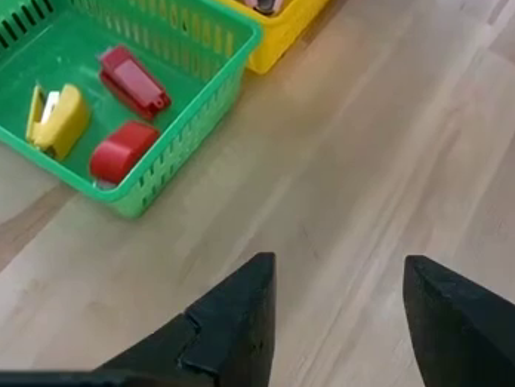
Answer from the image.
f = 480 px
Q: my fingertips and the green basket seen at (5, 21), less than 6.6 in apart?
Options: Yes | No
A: No
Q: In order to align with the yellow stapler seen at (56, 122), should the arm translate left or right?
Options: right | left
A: left
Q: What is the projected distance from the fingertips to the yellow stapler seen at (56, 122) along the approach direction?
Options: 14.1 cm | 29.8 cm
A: 14.1 cm
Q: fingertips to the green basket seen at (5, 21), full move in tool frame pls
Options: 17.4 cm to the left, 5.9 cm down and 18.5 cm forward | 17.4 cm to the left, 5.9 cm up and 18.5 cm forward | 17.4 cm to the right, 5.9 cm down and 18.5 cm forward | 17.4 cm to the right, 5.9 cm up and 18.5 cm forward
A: 17.4 cm to the left, 5.9 cm up and 18.5 cm forward
